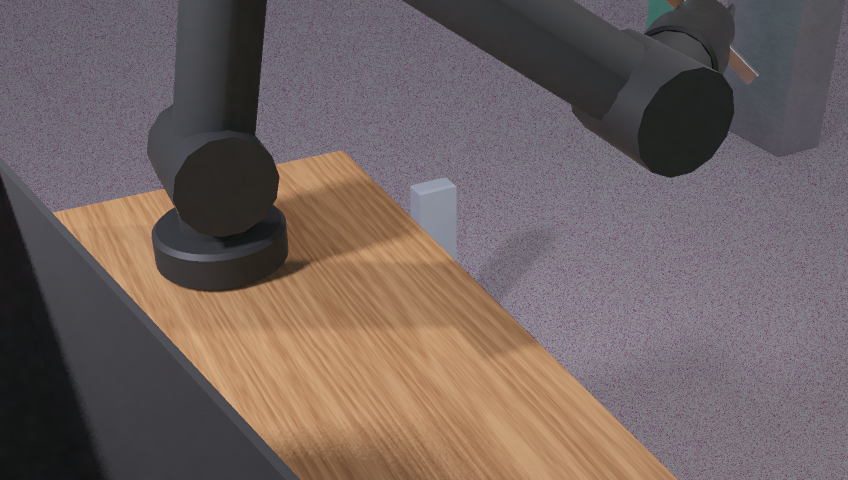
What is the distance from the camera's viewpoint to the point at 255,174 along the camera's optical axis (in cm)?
85.8

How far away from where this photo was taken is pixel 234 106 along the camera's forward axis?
840 millimetres

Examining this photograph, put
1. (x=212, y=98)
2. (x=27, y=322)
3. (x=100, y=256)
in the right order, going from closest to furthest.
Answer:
(x=27, y=322) < (x=212, y=98) < (x=100, y=256)

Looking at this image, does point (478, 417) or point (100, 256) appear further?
point (100, 256)

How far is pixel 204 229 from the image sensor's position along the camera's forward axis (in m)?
0.861

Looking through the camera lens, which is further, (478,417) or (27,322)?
(478,417)

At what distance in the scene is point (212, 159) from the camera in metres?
0.836

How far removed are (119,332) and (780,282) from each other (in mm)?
1888

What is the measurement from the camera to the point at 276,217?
924mm

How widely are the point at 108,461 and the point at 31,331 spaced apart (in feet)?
0.348

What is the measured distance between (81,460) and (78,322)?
14.8 cm

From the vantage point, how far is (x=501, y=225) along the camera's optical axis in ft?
7.855

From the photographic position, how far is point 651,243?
2.316m

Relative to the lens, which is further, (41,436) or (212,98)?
(212,98)

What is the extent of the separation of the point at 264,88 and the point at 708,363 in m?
1.671

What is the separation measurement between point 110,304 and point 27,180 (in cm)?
228.9

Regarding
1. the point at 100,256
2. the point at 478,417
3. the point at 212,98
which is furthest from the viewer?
the point at 100,256

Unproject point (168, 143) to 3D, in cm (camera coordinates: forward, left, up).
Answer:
(86.3, 20.6, 7.8)

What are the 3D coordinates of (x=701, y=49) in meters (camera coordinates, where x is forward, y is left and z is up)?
(0.858, -0.222, 0.152)

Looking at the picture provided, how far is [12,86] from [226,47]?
2594 mm

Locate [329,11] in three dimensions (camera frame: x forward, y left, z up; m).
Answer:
(3.731, 0.329, 0.795)

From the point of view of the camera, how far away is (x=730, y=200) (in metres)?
2.482

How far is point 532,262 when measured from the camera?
225.4 cm
